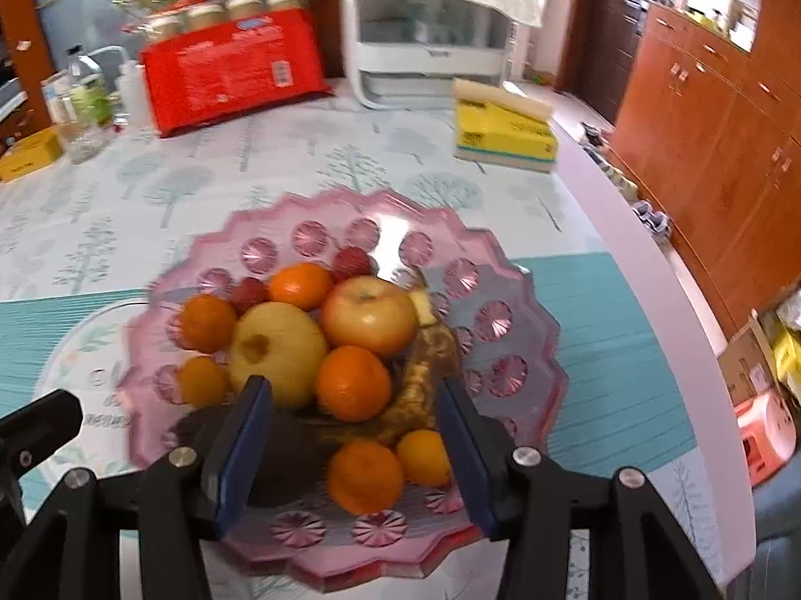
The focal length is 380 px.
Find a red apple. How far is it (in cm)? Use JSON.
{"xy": [370, 317], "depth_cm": 23.2}
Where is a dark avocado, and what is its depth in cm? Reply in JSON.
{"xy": [285, 452], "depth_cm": 16.5}
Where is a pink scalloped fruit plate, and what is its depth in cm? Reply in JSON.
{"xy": [511, 292], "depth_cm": 24.1}
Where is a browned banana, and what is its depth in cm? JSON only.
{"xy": [423, 391], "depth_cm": 21.5}
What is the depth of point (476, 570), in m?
0.177
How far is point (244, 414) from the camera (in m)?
0.095
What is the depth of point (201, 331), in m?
0.226
